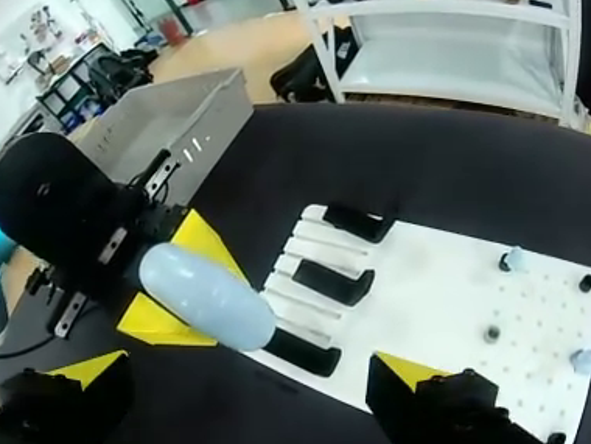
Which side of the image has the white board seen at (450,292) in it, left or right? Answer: right
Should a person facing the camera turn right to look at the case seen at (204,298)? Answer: yes
